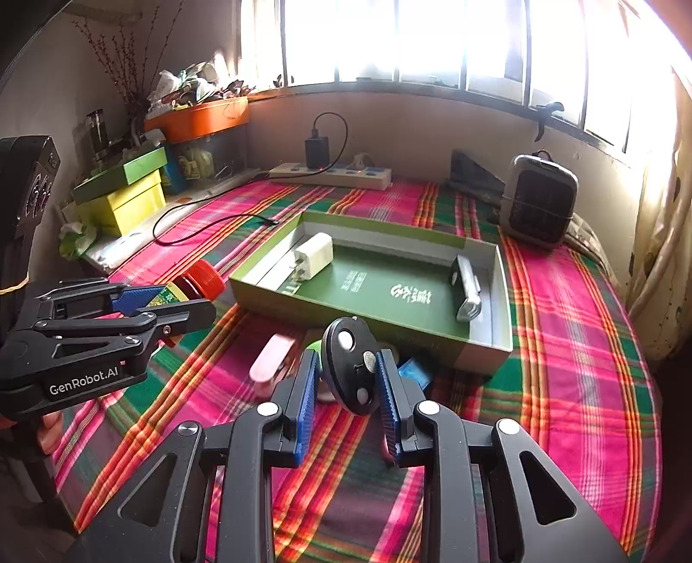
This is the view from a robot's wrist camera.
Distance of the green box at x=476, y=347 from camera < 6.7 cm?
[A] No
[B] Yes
[A]
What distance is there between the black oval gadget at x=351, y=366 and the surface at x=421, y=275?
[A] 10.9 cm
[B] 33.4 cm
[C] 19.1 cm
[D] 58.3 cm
[C]
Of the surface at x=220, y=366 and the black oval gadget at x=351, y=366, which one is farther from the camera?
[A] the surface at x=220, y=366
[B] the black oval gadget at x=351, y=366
[A]
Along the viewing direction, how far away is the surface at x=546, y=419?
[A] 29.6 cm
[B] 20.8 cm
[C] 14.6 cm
[C]
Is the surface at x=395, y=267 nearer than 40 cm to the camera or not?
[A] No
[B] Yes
[B]
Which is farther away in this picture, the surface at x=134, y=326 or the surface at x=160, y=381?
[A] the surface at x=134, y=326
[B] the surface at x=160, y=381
[B]
